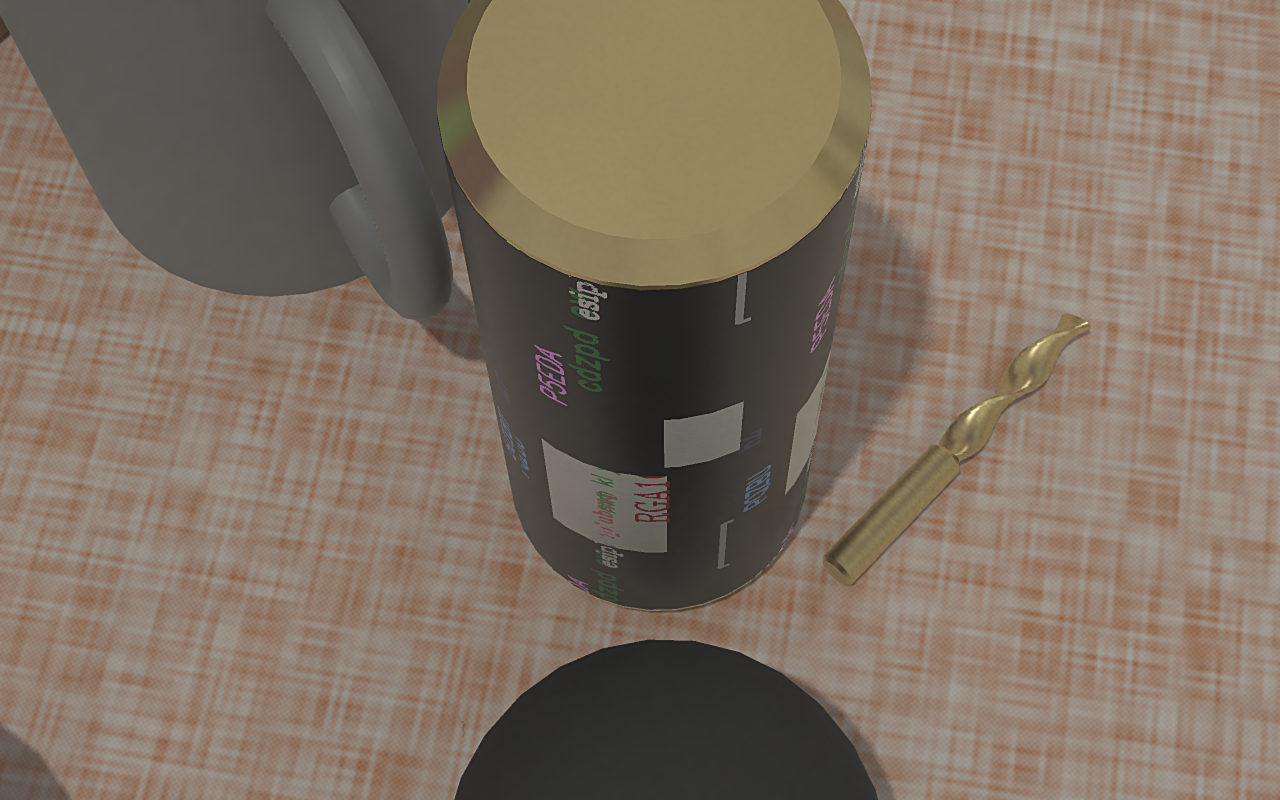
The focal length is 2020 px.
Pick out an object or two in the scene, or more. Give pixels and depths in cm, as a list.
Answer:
- mug (256, 138): 32.9 cm
- can (656, 270): 23.5 cm

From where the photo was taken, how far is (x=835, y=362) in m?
0.374

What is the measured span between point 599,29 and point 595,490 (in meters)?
0.081

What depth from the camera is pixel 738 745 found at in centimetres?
28.1

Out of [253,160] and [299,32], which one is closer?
[299,32]

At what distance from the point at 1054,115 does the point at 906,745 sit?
0.130m

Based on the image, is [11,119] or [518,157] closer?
[518,157]

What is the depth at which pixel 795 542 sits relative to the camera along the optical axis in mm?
360

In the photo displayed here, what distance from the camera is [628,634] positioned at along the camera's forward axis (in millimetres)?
354

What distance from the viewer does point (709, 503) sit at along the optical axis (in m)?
0.305

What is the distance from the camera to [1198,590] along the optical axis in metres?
0.355

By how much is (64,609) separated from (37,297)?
63 millimetres

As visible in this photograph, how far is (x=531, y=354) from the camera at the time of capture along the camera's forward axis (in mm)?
266

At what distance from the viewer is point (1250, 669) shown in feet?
1.147

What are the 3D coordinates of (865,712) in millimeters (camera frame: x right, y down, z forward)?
(39, 54, 347)

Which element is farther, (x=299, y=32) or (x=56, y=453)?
(x=56, y=453)

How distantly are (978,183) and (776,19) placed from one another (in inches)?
5.96

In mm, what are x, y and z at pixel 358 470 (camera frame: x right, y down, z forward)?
(-51, 13, 366)
